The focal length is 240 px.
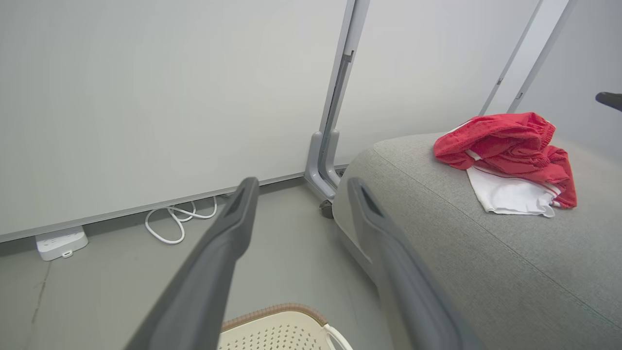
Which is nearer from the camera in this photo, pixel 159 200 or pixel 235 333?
pixel 235 333

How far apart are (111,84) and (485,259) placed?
71.9 centimetres

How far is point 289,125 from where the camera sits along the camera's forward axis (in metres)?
0.730

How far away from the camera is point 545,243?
32.3 centimetres

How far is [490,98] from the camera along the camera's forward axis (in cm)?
134.0

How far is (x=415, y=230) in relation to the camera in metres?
0.426

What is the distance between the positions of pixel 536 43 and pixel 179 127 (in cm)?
160.2

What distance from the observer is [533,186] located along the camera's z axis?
39.2 cm

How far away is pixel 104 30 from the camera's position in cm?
40.0

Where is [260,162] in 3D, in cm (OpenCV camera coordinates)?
(-15.9, -1.7, 74.5)

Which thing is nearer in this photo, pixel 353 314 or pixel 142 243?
pixel 353 314

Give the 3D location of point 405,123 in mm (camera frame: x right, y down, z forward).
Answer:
(414, -198, 1048)

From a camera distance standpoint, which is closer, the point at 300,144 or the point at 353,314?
the point at 353,314

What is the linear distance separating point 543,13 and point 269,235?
1.572 m

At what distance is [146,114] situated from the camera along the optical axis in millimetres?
507

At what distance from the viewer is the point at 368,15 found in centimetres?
67.0

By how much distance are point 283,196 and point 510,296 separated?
673 millimetres
